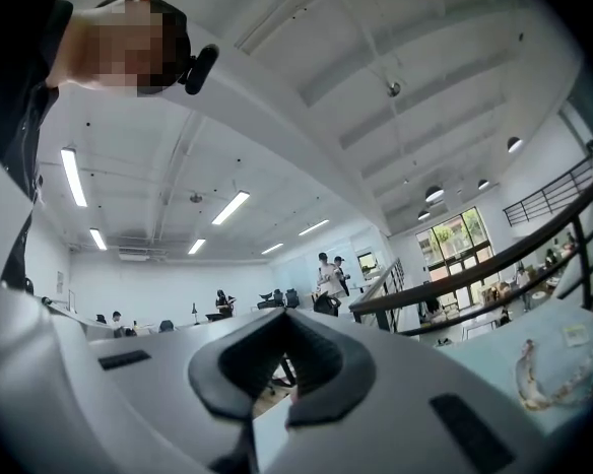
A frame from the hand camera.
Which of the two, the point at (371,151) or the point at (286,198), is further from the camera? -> The point at (286,198).
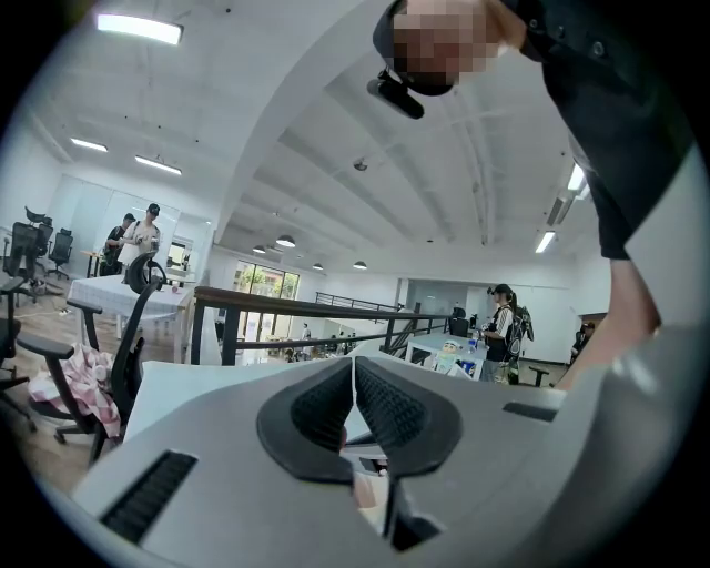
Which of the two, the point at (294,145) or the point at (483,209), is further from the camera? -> The point at (483,209).
